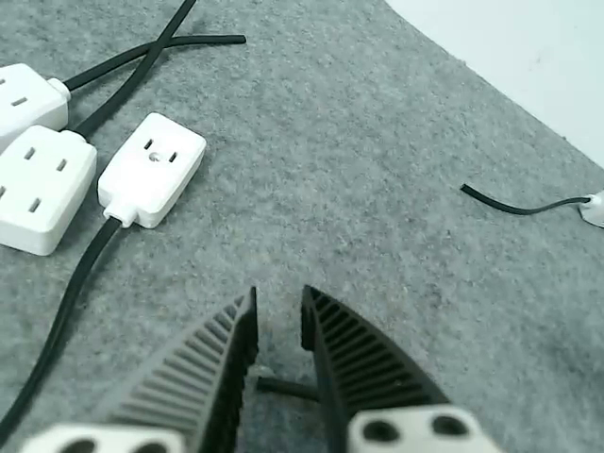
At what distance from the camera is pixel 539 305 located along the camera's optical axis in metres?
0.242

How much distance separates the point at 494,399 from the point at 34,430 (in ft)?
0.622

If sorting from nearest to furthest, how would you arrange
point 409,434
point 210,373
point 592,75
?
point 409,434 < point 210,373 < point 592,75

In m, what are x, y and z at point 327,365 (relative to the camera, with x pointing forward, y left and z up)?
(0.095, -0.006, -0.031)

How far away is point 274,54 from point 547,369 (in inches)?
9.20

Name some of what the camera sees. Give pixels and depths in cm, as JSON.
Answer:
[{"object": "double socket", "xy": [38, 189], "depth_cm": 14.5}, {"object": "single white socket", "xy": [153, 170], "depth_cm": 16.9}]

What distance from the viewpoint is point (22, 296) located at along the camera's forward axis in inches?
5.88

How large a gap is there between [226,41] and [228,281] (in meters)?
0.146

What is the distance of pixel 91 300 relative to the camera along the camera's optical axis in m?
0.158

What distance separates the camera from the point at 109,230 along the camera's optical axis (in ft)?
0.524

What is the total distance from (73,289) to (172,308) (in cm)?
3.6

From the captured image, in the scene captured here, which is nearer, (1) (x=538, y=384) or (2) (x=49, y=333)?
(2) (x=49, y=333)

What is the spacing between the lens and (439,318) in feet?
0.709

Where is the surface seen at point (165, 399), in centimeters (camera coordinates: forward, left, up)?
(8.4, 2.6, -3.4)

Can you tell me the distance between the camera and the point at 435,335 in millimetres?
210

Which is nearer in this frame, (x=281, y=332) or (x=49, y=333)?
(x=49, y=333)

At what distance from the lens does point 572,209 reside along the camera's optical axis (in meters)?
0.311

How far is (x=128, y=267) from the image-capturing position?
168 mm
